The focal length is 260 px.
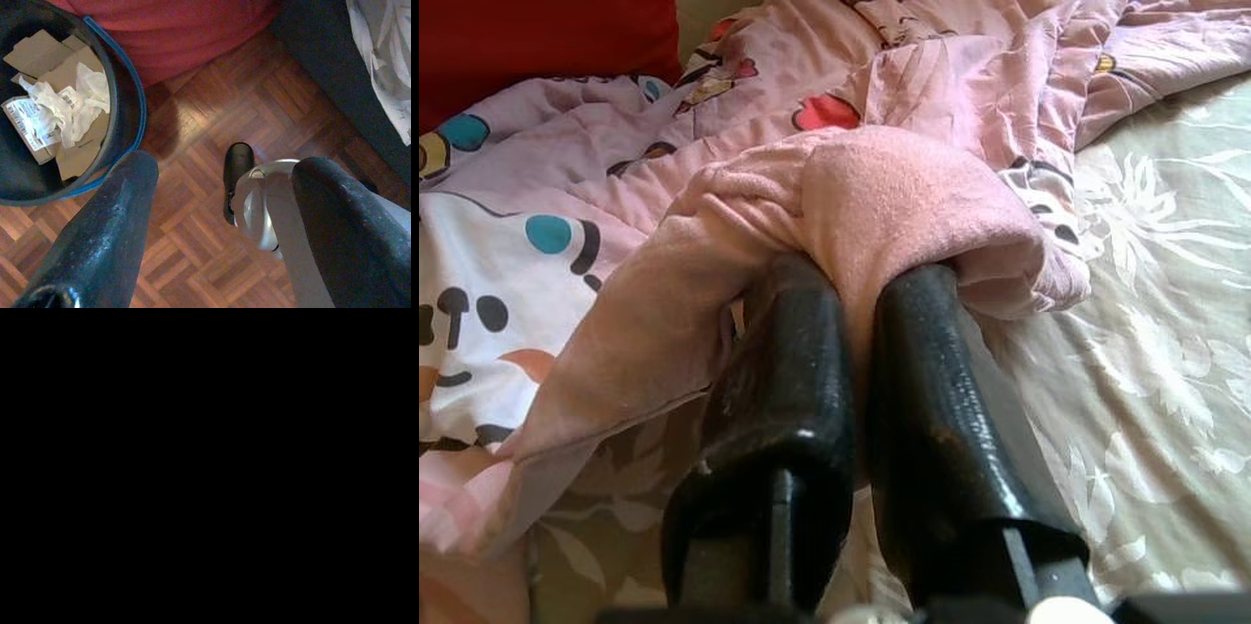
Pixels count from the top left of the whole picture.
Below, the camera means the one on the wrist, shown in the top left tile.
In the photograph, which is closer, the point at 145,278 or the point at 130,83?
the point at 130,83

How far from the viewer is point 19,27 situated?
394mm

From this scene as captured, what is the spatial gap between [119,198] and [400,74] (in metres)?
0.408

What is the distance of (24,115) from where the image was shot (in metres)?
0.449

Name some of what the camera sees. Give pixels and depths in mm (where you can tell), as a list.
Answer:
- dark bin [131,96]
- parquet floor [193,219]: 640 mm

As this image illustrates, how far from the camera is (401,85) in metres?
0.352

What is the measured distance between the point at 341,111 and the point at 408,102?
238mm

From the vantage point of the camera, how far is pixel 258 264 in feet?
2.095

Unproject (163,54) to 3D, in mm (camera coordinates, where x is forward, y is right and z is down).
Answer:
(472, -78, -182)

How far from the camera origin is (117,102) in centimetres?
35.7

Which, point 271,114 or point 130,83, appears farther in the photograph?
point 271,114

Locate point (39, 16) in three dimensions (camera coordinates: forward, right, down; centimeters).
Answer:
(37.6, -24.6, -20.1)

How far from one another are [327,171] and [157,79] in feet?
1.711

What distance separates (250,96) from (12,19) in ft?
1.509

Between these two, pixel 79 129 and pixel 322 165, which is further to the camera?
pixel 79 129

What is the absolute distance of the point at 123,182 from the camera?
0.072 m

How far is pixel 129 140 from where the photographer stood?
1.473 ft

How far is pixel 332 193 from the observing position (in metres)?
0.076
